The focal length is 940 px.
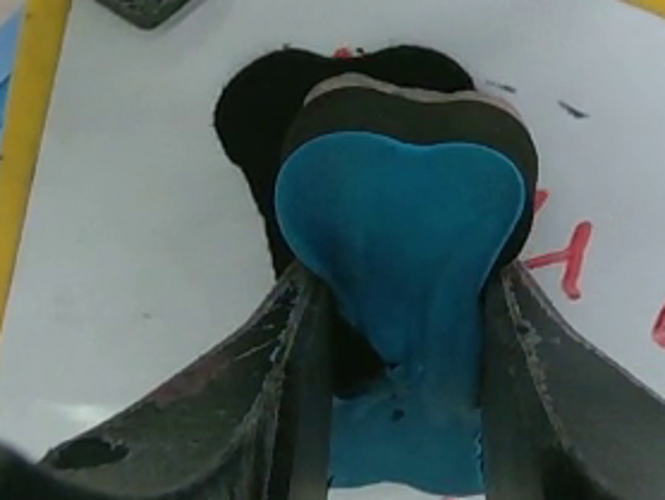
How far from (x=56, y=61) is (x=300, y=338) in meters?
0.063

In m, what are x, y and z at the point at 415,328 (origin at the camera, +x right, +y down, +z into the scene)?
(0.012, 0.011, 0.133)

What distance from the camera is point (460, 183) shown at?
11.9cm

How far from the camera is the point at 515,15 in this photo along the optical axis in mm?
125

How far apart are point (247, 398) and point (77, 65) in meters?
0.073

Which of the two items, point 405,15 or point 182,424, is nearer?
point 182,424

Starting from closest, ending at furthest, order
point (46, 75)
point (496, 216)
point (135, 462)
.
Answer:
point (135, 462) < point (496, 216) < point (46, 75)

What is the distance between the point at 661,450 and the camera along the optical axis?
0.073m

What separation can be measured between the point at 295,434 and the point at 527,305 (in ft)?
0.108

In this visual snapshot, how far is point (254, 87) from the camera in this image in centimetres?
13.7

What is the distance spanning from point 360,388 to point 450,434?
16mm

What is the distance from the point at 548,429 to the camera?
0.265ft

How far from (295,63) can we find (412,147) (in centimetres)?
2.6

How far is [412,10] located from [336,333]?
46 mm

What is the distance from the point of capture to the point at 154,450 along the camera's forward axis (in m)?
0.078

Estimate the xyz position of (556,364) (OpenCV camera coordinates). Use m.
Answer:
(0.023, 0.012, 0.096)

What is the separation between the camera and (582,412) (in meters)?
0.083

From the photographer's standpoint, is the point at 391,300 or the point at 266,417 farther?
the point at 391,300

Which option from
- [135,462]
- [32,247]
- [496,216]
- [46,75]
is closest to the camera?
[135,462]

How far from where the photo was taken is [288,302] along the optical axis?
117 millimetres

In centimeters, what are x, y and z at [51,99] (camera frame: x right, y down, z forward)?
(-4.3, -2.3, 14.7)

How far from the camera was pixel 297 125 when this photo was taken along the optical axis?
12.3 centimetres

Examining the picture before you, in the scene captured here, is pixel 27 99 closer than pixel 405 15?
No
